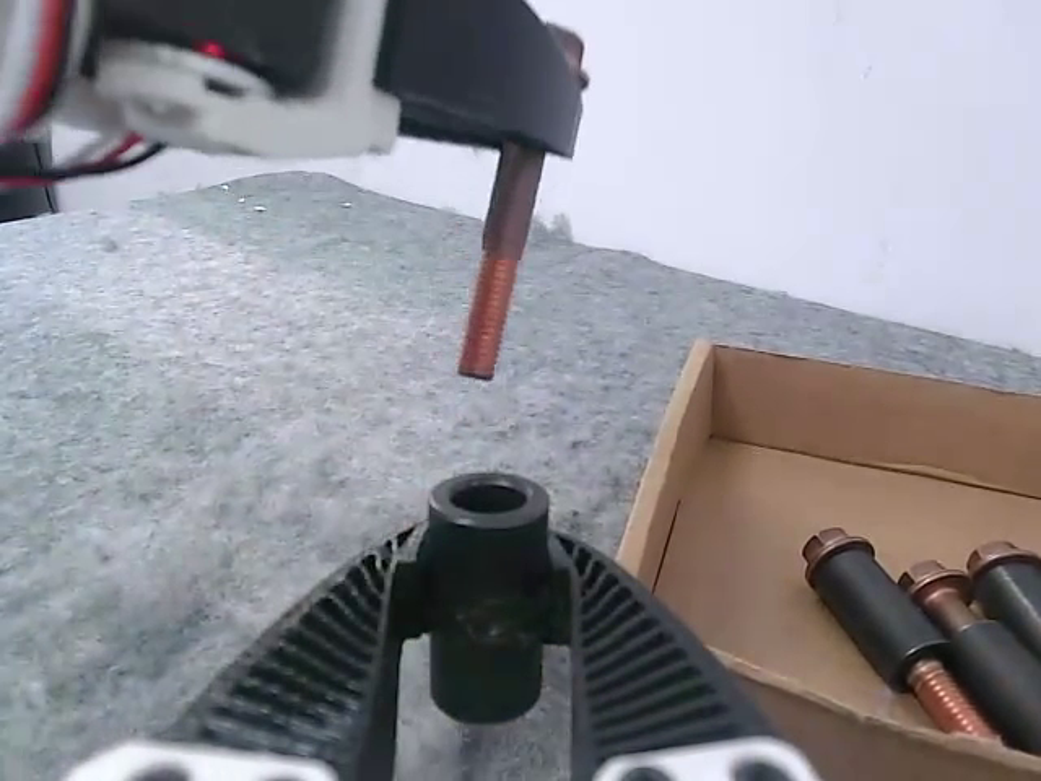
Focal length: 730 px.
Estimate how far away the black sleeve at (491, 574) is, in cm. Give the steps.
True span ≈ 3.8 cm
Opposite edges: (485, 472), (502, 722)
Span in the image = √((502 − 485)² + (722 − 472)²) = 251 px
Depth = focal length × true span ÷ span in the image = 730 × 3.8 ÷ 251 = 11.1 cm
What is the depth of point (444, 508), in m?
0.108
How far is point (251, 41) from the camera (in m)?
0.089
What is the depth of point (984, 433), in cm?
26.7
